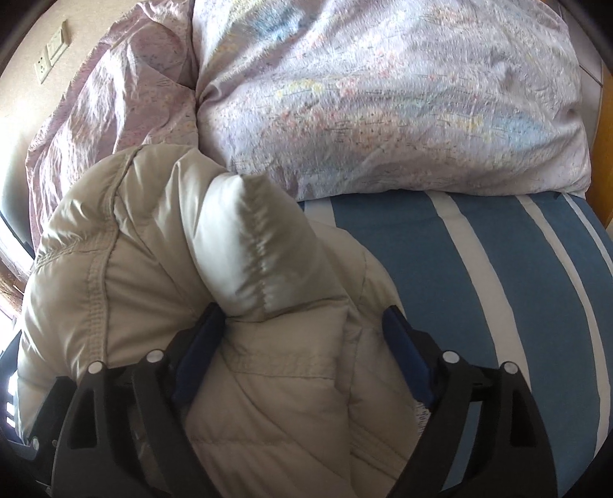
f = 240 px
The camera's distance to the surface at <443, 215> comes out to 20.1 centimetres.
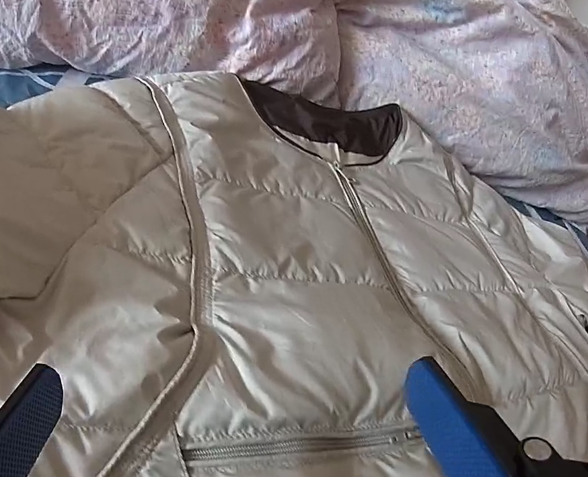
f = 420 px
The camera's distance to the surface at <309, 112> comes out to 40.5 centimetres.
